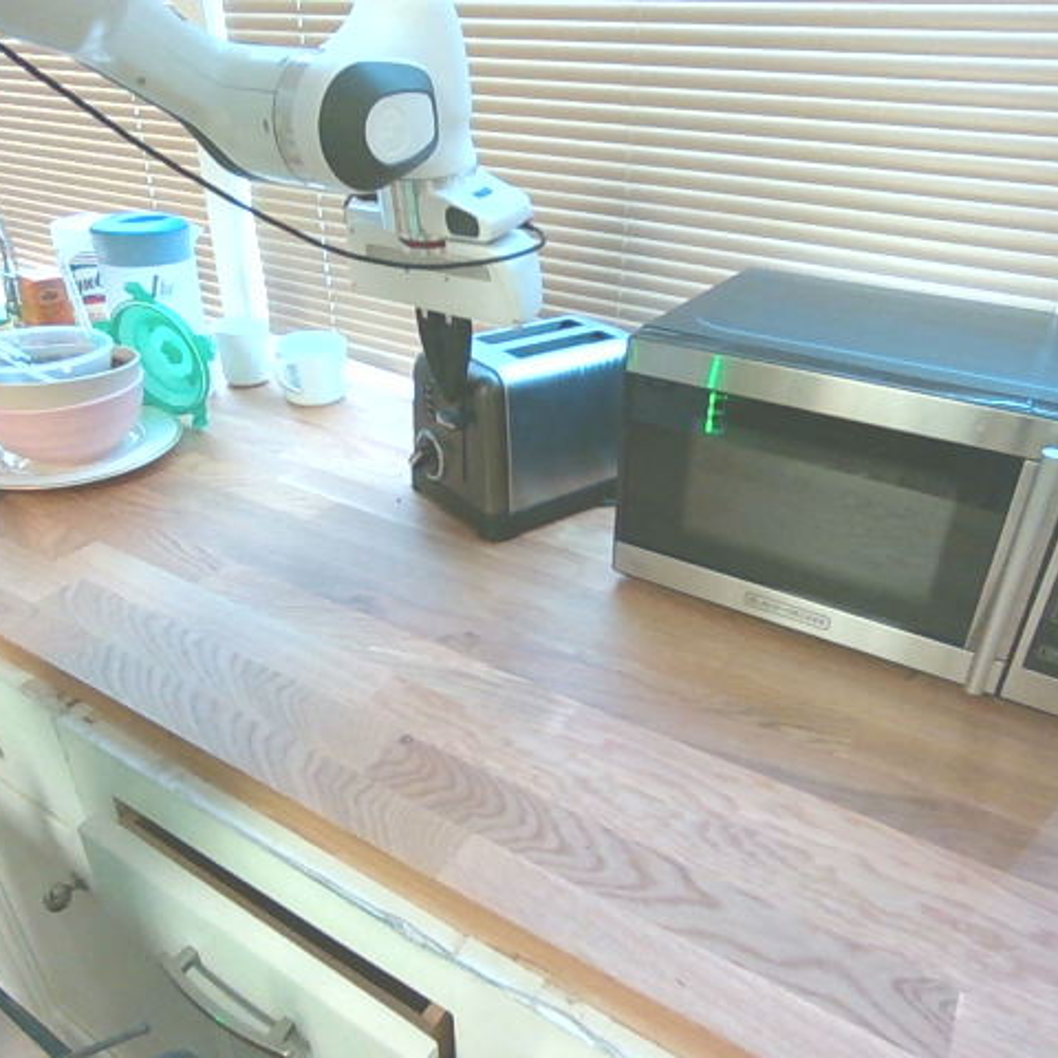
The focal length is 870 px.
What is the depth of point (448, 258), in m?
0.75
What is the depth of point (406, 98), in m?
0.61
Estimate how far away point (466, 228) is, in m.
0.69
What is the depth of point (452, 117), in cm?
67.1
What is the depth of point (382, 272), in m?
0.80
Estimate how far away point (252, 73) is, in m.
0.62
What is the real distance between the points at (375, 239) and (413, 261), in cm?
4.4
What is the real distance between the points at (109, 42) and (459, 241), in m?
0.27
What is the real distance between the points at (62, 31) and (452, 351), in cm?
41.0
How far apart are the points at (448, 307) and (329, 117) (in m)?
0.21
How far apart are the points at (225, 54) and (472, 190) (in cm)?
20.0
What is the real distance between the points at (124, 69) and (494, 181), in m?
0.28
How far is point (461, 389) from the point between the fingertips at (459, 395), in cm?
1.9
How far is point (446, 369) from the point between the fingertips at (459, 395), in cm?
3.5
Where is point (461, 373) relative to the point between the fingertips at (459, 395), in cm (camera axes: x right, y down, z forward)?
0.5, -1.6, -3.1
